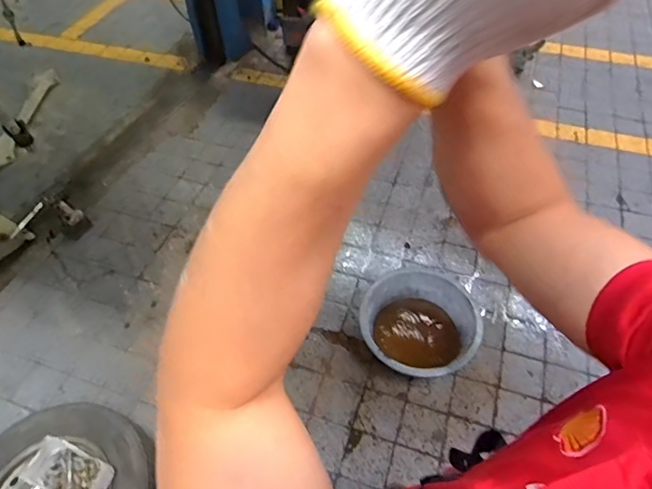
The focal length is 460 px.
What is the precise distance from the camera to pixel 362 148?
0.212 metres

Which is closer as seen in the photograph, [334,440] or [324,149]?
[324,149]

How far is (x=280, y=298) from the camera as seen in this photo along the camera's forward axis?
0.254 metres

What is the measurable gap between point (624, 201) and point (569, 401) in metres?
2.291

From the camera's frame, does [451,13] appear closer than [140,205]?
Yes

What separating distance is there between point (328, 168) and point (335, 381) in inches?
62.38

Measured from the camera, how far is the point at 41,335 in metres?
1.899

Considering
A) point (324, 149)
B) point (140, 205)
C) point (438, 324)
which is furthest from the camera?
point (140, 205)

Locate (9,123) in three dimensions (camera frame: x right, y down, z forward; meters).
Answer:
(-1.367, -0.524, 1.970)

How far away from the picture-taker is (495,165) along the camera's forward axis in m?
0.361

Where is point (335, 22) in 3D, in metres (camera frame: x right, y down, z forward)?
(0.004, -0.097, 0.199)

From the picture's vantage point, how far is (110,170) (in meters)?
2.467

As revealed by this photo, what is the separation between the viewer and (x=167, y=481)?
0.876ft

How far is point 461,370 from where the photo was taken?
1.704 meters

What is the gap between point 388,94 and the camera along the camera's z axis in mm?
203

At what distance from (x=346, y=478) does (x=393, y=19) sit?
1.573 meters

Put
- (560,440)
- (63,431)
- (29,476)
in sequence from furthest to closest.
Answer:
(63,431) → (29,476) → (560,440)

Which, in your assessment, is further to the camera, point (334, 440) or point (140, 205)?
point (140, 205)

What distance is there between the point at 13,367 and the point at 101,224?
76.1 cm

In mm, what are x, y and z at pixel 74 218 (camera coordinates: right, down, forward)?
(-1155, -121, 2099)

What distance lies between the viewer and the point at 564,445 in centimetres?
28.8

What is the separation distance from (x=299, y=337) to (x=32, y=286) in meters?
2.185

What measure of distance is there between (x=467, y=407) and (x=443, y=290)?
1.416ft
